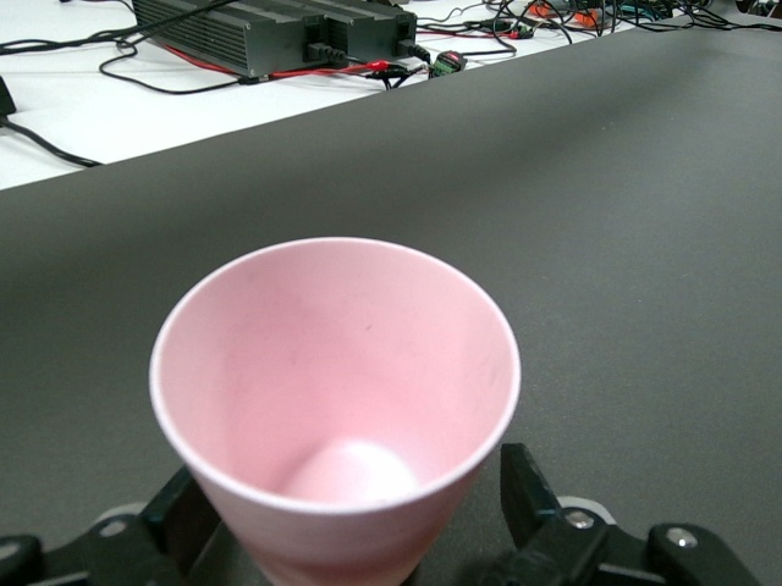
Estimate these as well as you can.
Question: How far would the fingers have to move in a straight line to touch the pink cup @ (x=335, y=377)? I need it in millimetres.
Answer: Close to 41 millimetres.

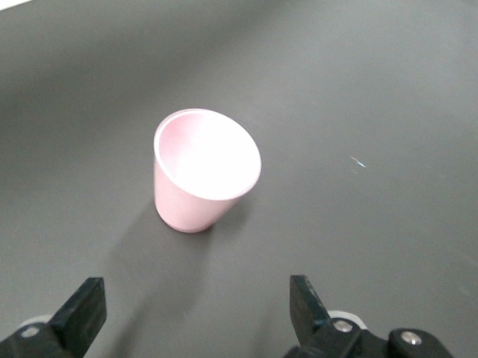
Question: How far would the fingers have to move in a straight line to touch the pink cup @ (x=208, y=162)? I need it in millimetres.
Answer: Close to 130 millimetres.

